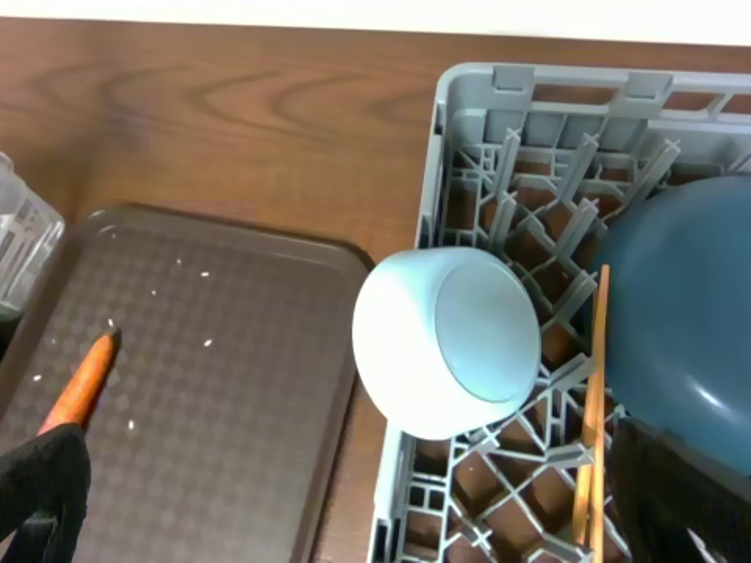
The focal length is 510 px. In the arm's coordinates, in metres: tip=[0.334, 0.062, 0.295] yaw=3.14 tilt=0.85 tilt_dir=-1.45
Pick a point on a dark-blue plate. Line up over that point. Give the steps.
Dark-blue plate: pixel (731, 313)
Going straight down, the gripper lands at: (403, 492)
Offset right in the picture ≈ 0.195 m
Offset up in the picture ≈ 0.095 m
Picture right, in the arm's axes = (cos(yaw), sin(yaw)) = (cos(3.14), sin(3.14)) = (-1.000, 0.002)
Picture up, in the arm's axes = (-sin(yaw), cos(yaw)) = (-0.002, -1.000)
Move = offset right × picture right + offset up × picture up = 0.195 × (-1.000, 0.002) + 0.095 × (-0.002, -1.000) = (-0.195, -0.095) m
Target = tip + move = (0.334, 0.062) + (-0.195, -0.095) = (0.139, -0.033) m
Distance to move = √((-0.195)² + (-0.095)²) = 0.217 m
Lined up before moving (within 0.02 m)? 0.217 ≥ 0.02, so no
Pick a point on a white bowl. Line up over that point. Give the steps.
White bowl: pixel (457, 338)
Going straight down, the gripper lands at: (403, 492)
Offset right in the picture ≈ 0.034 m
Offset up in the picture ≈ 0.074 m
Picture right, in the arm's axes = (cos(yaw), sin(yaw)) = (cos(3.14), sin(3.14)) = (-1.000, 0.002)
Picture up, in the arm's axes = (-sin(yaw), cos(yaw)) = (-0.002, -1.000)
Move = offset right × picture right + offset up × picture up = 0.034 × (-1.000, 0.002) + 0.074 × (-0.002, -1.000) = (-0.034, -0.074) m
Target = tip + move = (0.334, 0.062) + (-0.034, -0.074) = (0.300, -0.012) m
Distance to move = √((-0.034)² + (-0.074)²) = 0.081 m
Lined up before moving (within 0.02 m)? 0.081 ≥ 0.02, so no
